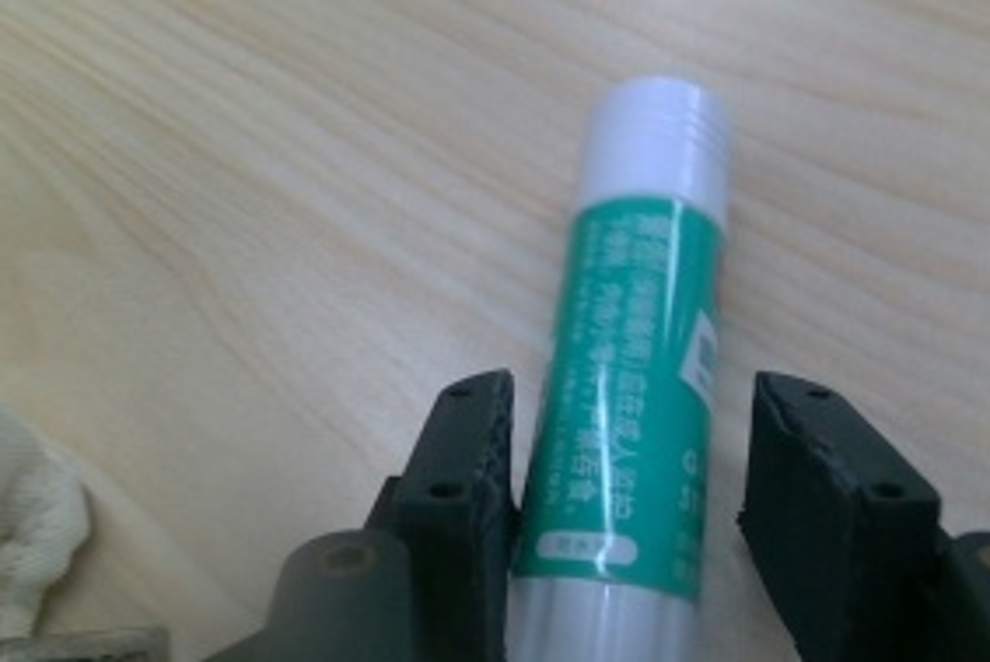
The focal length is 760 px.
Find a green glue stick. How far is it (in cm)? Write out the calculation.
Pixel: (620, 404)
Edge pixels: (548, 393), (712, 407)
Size in pixels = √((712 − 548)² + (407 − 393)²) = 165 px
Real size ≈ 2.0 cm
Depth = focal length × real size / size in pixels = 760 × 2.0 / 165 = 9.2 cm
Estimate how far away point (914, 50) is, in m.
0.163
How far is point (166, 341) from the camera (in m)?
0.143
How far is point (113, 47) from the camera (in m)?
0.184
